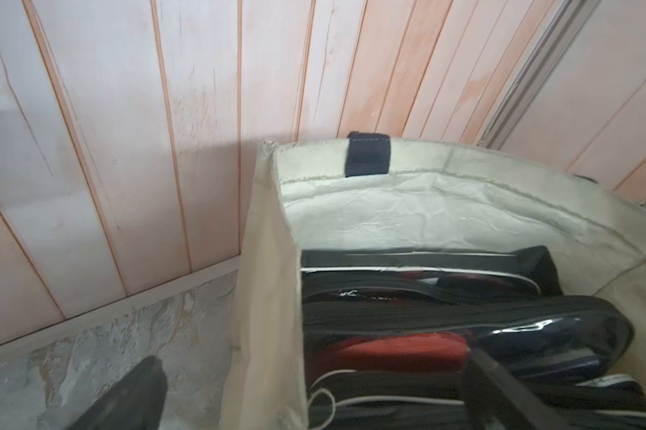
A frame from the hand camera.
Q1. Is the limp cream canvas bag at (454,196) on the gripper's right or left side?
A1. Right.

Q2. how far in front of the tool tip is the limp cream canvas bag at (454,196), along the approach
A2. 16.2 centimeters.

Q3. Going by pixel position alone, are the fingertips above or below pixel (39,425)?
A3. Above.

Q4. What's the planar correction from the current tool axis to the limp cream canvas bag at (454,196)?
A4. Right by 11.3 centimeters, down by 3.4 centimeters.

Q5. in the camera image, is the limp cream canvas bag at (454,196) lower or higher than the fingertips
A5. Higher.

